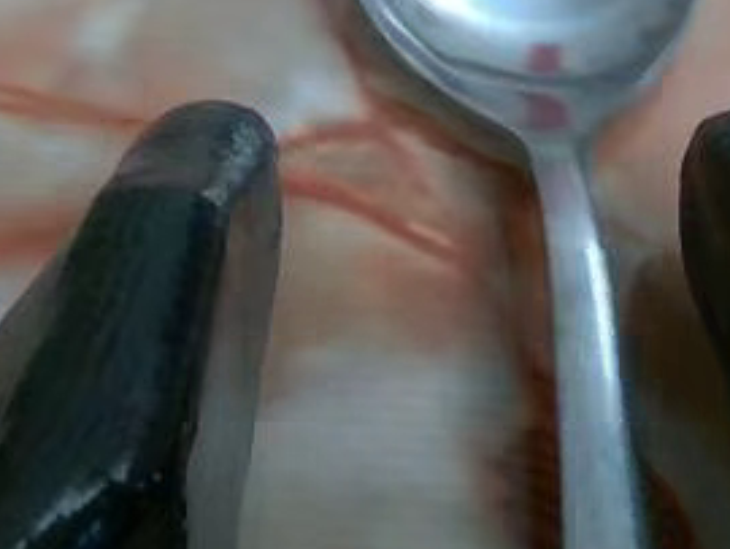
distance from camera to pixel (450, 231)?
0.106 m
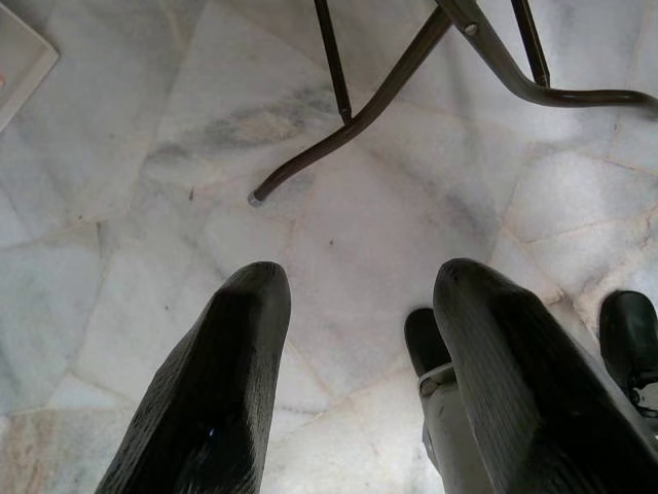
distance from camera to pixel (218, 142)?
0.761 m
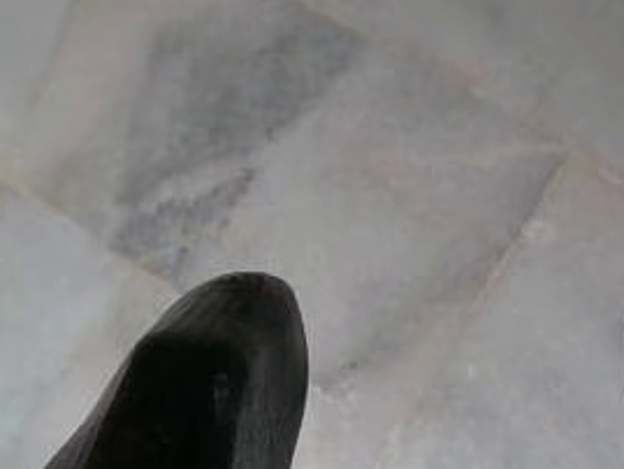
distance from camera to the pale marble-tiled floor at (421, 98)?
0.722 m
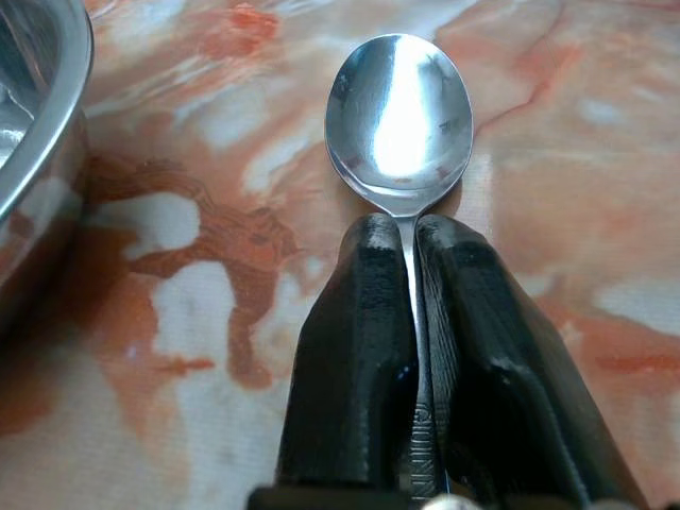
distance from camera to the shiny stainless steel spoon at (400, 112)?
0.127 m
